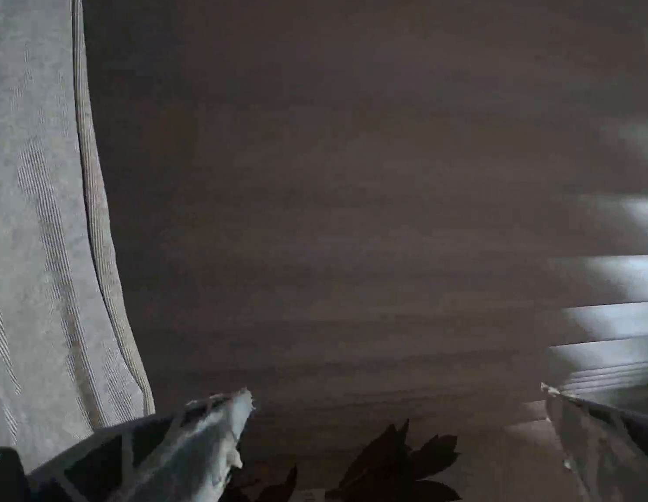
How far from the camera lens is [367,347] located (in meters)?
1.269

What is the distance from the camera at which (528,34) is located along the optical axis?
0.796 m

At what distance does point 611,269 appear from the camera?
129.2cm

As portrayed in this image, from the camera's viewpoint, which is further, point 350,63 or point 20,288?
point 350,63

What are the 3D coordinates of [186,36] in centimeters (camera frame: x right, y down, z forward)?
(-23.8, -36.5, 74.1)

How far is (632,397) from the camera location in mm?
1845

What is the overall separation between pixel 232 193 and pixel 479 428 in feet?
4.874

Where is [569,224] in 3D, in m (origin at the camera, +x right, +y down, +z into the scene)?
(0.694, -0.086, 1.116)

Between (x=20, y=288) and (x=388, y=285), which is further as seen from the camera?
(x=388, y=285)

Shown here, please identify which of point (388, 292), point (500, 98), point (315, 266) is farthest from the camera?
point (388, 292)

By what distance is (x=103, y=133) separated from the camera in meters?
0.818

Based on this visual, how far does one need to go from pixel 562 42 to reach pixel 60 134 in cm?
93.5

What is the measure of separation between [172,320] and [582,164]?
1117 mm

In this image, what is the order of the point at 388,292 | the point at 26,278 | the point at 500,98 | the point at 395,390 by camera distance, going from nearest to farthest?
1. the point at 26,278
2. the point at 500,98
3. the point at 388,292
4. the point at 395,390

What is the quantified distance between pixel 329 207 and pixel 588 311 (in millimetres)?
1101

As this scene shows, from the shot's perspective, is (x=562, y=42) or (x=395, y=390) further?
(x=395, y=390)

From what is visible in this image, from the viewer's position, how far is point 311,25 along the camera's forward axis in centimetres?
75.4

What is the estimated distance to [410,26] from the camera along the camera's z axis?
770 mm

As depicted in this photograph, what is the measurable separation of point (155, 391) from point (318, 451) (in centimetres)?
67.3

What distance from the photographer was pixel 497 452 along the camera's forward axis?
1.672m

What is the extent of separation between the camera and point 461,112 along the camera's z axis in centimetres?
87.7

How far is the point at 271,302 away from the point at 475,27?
0.774 metres

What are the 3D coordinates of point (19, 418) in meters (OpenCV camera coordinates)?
(-0.154, 0.080, 0.203)
